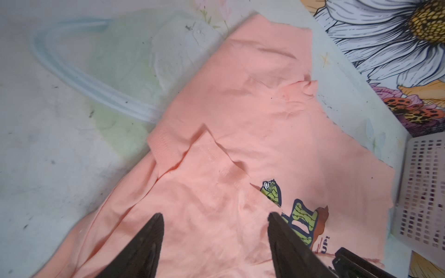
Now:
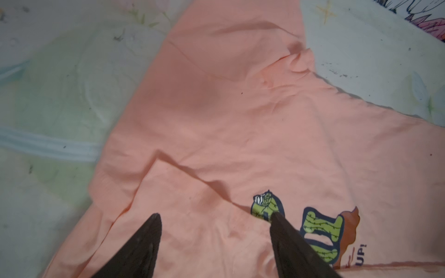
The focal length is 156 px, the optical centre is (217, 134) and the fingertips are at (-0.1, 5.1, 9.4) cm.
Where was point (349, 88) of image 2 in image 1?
[331, 117]
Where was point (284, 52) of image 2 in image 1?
[302, 77]
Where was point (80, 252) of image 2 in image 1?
[127, 199]
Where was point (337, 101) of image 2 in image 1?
[325, 123]
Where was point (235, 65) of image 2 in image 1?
[269, 76]
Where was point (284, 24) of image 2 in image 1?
[301, 59]
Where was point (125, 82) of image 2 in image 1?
[189, 63]
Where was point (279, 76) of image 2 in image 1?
[295, 94]
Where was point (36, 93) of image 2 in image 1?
[113, 48]
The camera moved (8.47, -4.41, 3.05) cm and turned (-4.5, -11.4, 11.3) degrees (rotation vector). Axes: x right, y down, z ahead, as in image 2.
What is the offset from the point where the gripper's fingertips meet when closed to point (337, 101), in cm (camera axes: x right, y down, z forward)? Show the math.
In image 1: (325, 123)
Lens distortion: small
Without the rotation = (325, 123) rotated by (4.5, 11.4, -11.3) degrees = (374, 79)
Shift in x = 374 - 337 = 37 px
Pixels from centre = 374 - 217 = 157 px
Depth = (focal length × move right - pixels from centre × move ahead) / shift = (156 × 8.47 - 157 × 3.05) / 37 = (1321.32 - 478.85) / 37 = 842.47 / 37 = 22.8 cm
Right of the camera ≈ 17.7 cm
Down from the camera ≈ -4.5 cm
From the fingertips = (right, down, depth) - fingertips = (17.7, -4.5, 22.8) - (-0.1, 5.1, 9.4) = (17.8, -9.6, 13.4) cm
Between the fingers? no
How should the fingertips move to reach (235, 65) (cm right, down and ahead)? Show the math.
In image 1: (269, 76)
Lens distortion: small
Without the rotation = (269, 76) rotated by (4.5, 11.4, -11.3) degrees = (293, 42)
Shift in x = 293 - 235 = 58 px
Pixels from centre = 293 - 217 = 76 px
Depth = (focal length × move right - pixels from centre × move ahead) / shift = (156 × 8.47 - 76 × 3.05) / 58 = (1321.32 - 231.8) / 58 = 1089.52 / 58 = 18.8 cm
Right of the camera ≈ 2.2 cm
Down from the camera ≈ -7.7 cm
From the fingertips = (right, down, depth) - fingertips = (2.2, -7.7, 18.8) - (-0.1, 5.1, 9.4) = (2.3, -12.8, 9.4) cm
Between the fingers? no
